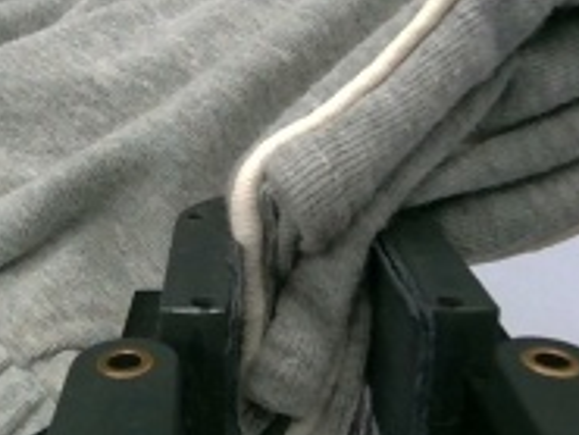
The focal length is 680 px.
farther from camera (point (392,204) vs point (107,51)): Point (107,51)
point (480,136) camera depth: 3.8 inches
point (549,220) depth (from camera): 4.0 inches
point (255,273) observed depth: 3.5 inches
